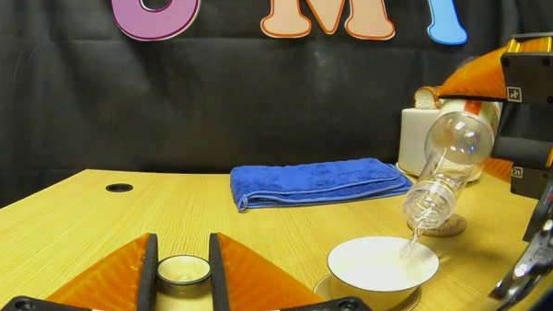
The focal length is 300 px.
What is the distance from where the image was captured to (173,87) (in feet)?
2.052

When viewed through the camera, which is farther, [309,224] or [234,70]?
[234,70]

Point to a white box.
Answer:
[416,140]

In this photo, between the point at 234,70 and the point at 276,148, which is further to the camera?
the point at 276,148

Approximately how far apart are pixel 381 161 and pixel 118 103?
67.8 centimetres

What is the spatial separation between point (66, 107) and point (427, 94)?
2.733 ft

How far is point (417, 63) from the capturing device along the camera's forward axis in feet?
2.196

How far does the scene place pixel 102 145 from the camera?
63.0 cm

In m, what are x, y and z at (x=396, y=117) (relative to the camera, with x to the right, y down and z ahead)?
(0.309, -0.093, 0.703)

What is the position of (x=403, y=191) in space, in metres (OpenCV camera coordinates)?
(0.247, 0.085, 0.528)

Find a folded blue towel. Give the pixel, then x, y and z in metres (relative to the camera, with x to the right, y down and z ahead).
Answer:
(315,182), at (0.077, 0.060, 0.572)

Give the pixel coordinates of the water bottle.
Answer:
(448,167)

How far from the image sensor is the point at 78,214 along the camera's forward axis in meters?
0.355

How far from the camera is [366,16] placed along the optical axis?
0.622 metres

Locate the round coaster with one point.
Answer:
[451, 226]

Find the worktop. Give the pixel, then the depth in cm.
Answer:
[11, 241], 22.6 cm

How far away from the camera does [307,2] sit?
59.4 cm

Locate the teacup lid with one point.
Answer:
(183, 270)

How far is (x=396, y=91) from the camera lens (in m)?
0.684

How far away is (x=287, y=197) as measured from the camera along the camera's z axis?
505 mm

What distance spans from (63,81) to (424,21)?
942 millimetres

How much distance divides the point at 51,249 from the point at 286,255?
10.44 inches

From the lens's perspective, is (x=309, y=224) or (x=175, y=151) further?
(x=175, y=151)
